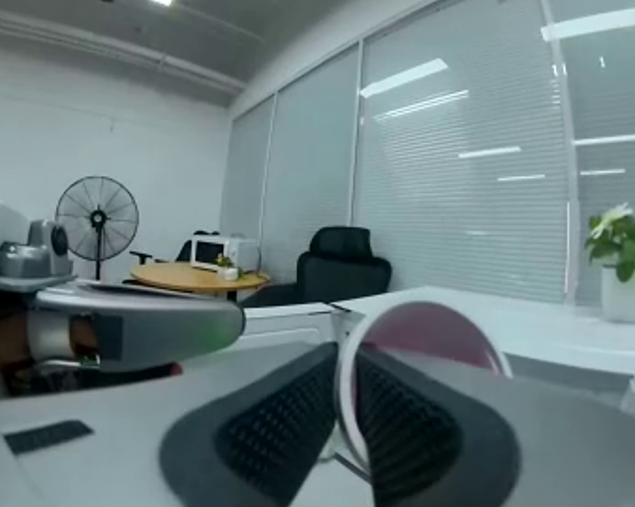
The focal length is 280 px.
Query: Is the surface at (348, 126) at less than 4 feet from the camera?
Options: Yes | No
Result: No
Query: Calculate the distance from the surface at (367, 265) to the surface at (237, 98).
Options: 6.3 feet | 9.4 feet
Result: 9.4 feet
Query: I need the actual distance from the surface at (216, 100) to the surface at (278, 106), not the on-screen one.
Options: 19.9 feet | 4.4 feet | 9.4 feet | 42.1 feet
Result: 4.4 feet
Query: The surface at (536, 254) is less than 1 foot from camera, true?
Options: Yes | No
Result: No
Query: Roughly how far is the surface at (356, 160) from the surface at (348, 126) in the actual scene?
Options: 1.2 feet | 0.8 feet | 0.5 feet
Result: 0.8 feet
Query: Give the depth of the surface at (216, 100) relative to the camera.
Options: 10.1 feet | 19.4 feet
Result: 10.1 feet
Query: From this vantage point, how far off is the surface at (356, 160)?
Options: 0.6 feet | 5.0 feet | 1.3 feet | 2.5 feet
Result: 5.0 feet
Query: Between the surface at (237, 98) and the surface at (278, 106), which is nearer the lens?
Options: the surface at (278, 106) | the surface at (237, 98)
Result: the surface at (278, 106)
